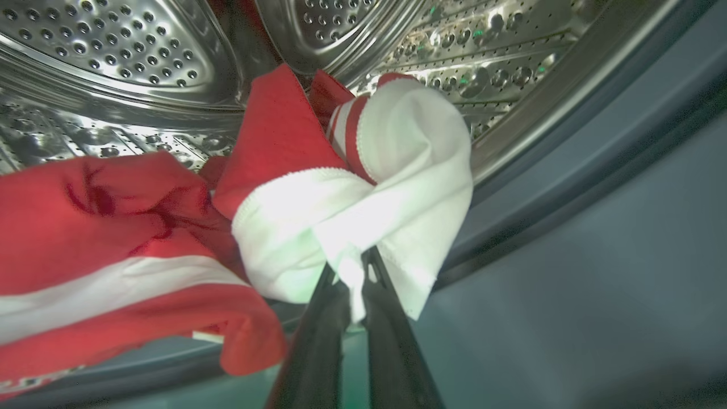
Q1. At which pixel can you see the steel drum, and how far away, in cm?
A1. (114, 68), 28cm

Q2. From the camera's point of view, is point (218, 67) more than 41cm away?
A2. no

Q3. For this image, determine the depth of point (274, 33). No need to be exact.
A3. 32cm

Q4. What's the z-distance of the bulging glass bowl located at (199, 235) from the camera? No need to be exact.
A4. I can't answer that: there isn't a bulging glass bowl in the photo.

